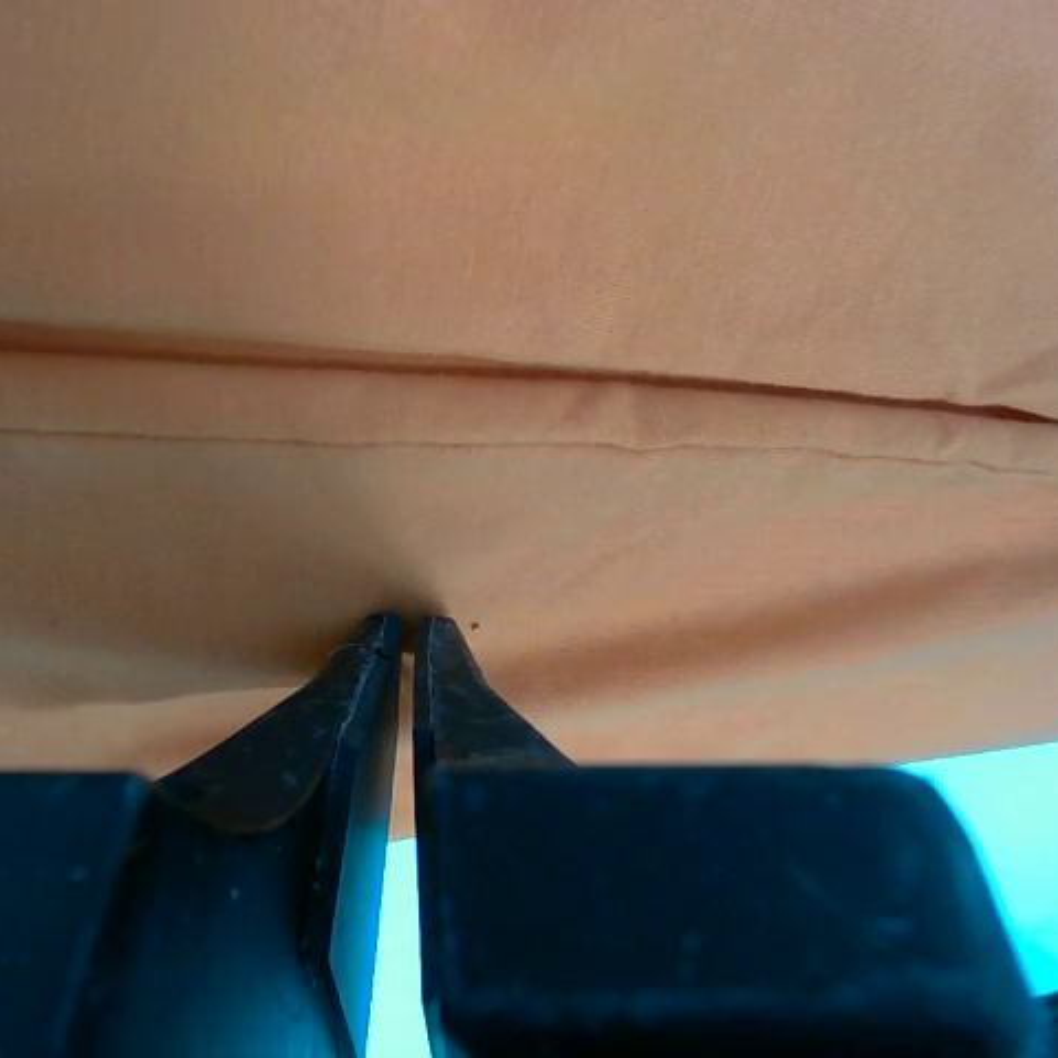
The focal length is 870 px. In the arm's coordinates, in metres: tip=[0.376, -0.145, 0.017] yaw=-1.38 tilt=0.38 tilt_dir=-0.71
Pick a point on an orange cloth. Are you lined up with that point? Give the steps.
Orange cloth: pixel (697, 347)
Going straight down, the gripper lands at: (406, 634)
Offset right in the image: about 0.046 m
Offset up in the image: about 0.048 m
Image right, in the arm's axes = (cos(yaw), sin(yaw)) = (cos(-1.38), sin(-1.38)) = (0.190, -0.982)
Image up, in the arm's axes = (-sin(yaw), cos(yaw)) = (0.982, 0.190)
Move = offset right * image right + offset up * image up = 0.046 * (0.190, -0.982) + 0.048 * (0.982, 0.190) = (0.056, -0.036) m
Target = tip + move = (0.376, -0.145) + (0.056, -0.036) = (0.432, -0.181) m
Distance to move = sqrt(0.056^2 + (-0.036)^2) = 0.067 m
Lined up (within 0.02 m)? 0.067 >= 0.02, so no
